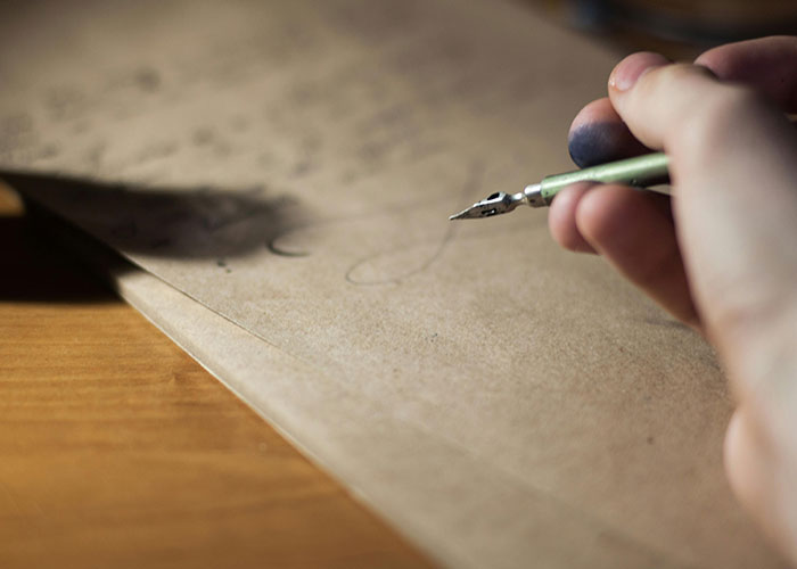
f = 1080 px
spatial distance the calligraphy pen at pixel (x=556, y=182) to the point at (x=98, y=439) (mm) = 145
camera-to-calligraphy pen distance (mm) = 310
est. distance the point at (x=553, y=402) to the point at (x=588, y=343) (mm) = 36
